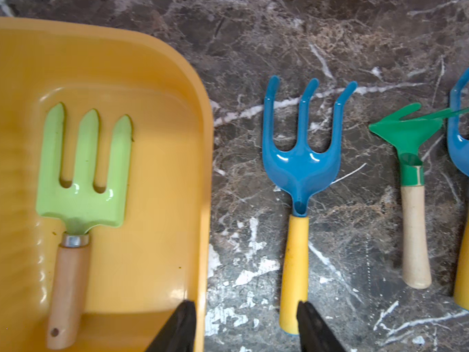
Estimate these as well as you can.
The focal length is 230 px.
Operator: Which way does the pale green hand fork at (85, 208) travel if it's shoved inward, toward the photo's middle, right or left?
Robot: right
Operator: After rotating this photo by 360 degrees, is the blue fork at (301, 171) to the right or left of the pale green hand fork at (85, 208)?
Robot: right
